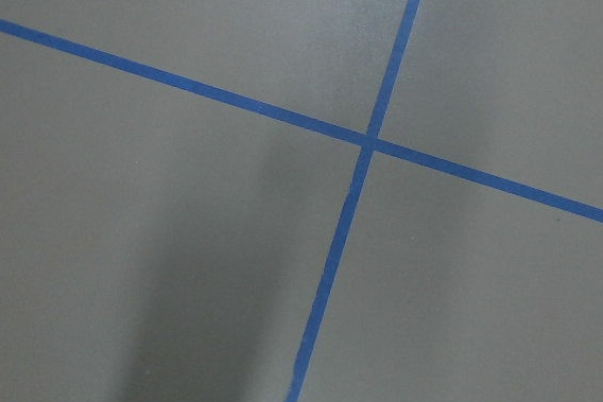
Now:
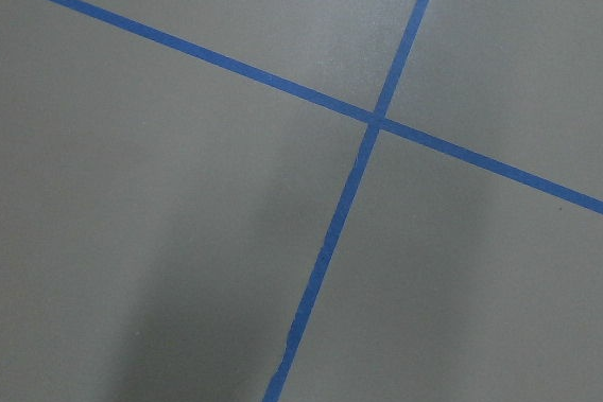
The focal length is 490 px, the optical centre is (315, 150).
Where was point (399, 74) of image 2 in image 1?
[390, 92]
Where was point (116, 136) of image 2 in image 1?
[110, 177]
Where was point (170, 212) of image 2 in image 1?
[170, 250]
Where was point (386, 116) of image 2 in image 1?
[379, 136]
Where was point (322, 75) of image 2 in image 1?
[312, 99]
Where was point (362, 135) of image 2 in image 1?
[356, 158]
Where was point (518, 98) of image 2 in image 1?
[511, 108]
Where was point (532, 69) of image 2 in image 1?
[524, 77]
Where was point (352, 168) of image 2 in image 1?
[348, 192]
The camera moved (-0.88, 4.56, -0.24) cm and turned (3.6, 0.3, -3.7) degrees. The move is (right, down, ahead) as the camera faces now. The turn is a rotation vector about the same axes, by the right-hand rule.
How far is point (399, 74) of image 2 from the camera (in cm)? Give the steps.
Same point in image 1: (390, 92)
Lens distortion: small
Without the rotation = (390, 92) rotated by (-3.6, -0.3, 3.7) degrees = (390, 128)
Parallax in y = 128 - 74 = 54 px
Pixels from centre = 128 - 150 = -22 px
Depth = (focal length · move down - pixels from centre · move ahead) / parallax = (490 · 4.56 - (-22) · (-0.24)) / 54 = (2234.4 - 5.28) / 54 = 2229.12 / 54 = 41.3 cm
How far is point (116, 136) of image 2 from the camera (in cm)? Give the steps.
Same point in image 1: (110, 177)
Lens distortion: small
Without the rotation = (110, 177) rotated by (-3.6, -0.3, 3.7) degrees = (104, 195)
Parallax in y = 195 - 136 = 59 px
Pixels from centre = 195 - 150 = 45 px
Depth = (focal length · move down - pixels from centre · move ahead) / parallax = (490 · 4.56 - 45 · (-0.24)) / 59 = (2234.4 - (-10.8)) / 59 = 2245.2 / 59 = 38.1 cm
